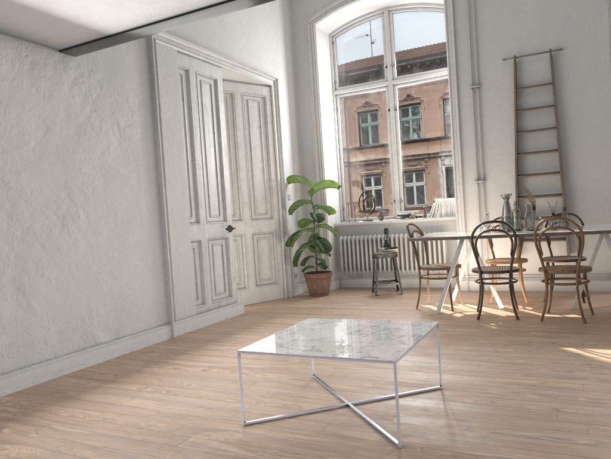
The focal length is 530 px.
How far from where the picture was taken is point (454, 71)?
6.57m

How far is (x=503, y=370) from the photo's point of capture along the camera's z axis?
11.1 feet

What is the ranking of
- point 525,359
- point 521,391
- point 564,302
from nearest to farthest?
point 521,391 < point 525,359 < point 564,302

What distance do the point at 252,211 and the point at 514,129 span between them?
333 centimetres

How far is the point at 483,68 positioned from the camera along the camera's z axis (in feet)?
21.2

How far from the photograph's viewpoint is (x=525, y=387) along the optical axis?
9.97 ft

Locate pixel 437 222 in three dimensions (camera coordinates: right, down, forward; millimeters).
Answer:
(1770, -153, 7086)

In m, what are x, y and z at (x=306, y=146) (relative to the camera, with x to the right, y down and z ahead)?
(0.02, -1.25, 7.59)

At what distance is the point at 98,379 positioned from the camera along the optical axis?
3.79 m

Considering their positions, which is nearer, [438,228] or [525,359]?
[525,359]

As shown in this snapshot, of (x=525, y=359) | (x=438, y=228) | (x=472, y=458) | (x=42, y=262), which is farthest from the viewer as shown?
(x=438, y=228)

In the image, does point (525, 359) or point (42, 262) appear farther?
point (42, 262)

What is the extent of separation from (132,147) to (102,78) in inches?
24.5

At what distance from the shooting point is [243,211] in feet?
21.9

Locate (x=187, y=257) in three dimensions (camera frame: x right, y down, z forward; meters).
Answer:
(-1.19, 0.24, 5.31)

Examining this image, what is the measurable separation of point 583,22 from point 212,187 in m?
4.55

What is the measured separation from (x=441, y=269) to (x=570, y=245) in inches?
71.5

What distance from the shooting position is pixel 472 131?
6553 millimetres

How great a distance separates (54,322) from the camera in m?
3.94

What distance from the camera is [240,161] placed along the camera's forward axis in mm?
6662

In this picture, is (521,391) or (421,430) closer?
(421,430)

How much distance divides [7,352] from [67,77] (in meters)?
2.10

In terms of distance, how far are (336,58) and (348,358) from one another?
6264 mm
